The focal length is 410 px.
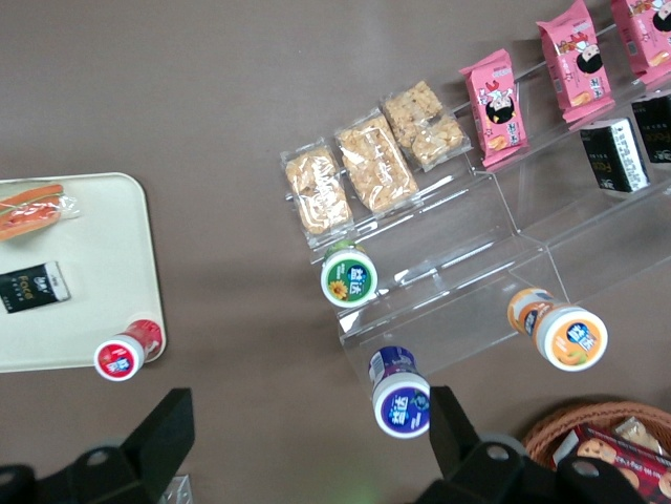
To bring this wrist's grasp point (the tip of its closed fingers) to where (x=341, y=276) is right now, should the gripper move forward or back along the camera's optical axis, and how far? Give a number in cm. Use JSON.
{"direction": "forward", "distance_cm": 23.4}

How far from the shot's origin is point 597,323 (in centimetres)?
33.9

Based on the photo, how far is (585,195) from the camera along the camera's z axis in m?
0.552

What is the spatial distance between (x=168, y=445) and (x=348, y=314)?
462mm

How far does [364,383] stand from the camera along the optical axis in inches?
23.34

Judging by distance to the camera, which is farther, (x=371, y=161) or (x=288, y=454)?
(x=288, y=454)

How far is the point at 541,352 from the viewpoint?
0.351m

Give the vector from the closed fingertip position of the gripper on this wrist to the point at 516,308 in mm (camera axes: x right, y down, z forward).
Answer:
(187, 2, 249)

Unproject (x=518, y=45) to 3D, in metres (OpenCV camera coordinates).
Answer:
(0.231, -0.268, 0.518)

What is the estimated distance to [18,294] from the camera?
0.532m

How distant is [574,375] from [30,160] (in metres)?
0.823

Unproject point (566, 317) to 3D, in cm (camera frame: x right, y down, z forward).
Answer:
(19.1, 5.5, 33.9)

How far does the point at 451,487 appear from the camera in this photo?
0.078 metres

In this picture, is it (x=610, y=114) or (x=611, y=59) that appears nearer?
(x=610, y=114)

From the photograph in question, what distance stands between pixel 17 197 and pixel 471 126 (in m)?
0.566

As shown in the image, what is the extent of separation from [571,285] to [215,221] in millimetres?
507

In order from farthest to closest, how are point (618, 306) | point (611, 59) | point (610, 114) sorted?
point (618, 306) → point (611, 59) → point (610, 114)

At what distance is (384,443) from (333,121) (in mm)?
476

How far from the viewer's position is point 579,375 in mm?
598

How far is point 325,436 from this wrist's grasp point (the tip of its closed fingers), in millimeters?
507

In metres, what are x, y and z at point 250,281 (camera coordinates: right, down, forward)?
(-0.126, 0.041, 0.567)

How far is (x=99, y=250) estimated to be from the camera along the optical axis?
0.553 m

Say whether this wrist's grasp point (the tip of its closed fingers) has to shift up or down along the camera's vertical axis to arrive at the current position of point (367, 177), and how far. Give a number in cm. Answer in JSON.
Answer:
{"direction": "up", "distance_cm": 14.6}

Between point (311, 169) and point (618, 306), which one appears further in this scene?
point (618, 306)

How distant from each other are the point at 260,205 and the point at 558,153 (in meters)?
0.409

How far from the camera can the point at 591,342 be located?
0.341 m

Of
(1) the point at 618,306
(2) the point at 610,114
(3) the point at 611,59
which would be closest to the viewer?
(2) the point at 610,114
